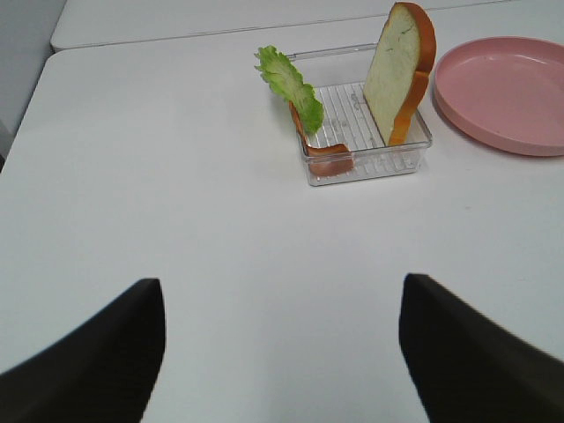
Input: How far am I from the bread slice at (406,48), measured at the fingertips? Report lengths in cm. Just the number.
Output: 38.6
